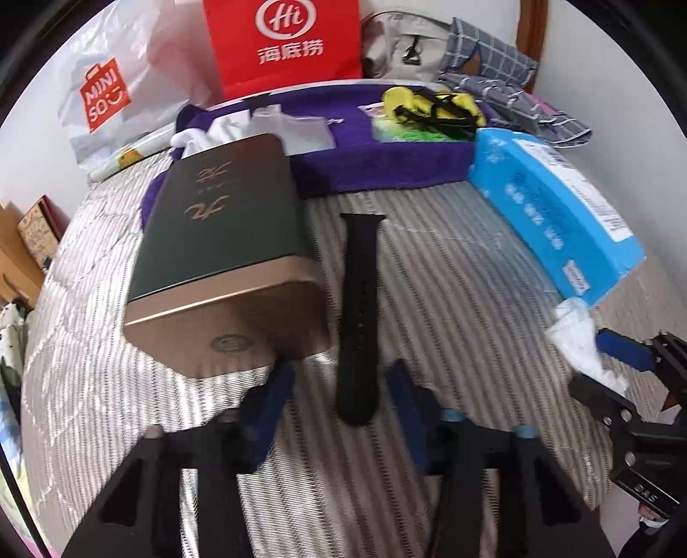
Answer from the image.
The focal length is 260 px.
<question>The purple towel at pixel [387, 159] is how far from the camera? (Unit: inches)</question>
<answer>About 6.8 in from the camera.</answer>
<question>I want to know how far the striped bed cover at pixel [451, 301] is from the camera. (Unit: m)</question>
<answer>It's 0.144 m away.</answer>
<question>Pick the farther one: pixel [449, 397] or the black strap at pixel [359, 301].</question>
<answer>The black strap at pixel [359, 301] is further.</answer>
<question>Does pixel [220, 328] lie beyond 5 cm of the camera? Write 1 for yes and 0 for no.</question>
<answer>1</answer>
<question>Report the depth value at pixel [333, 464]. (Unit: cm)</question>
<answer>I'd estimate 10.3 cm.</answer>
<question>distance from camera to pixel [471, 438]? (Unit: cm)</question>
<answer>Pixel [471, 438] sits about 6.3 cm away.</answer>
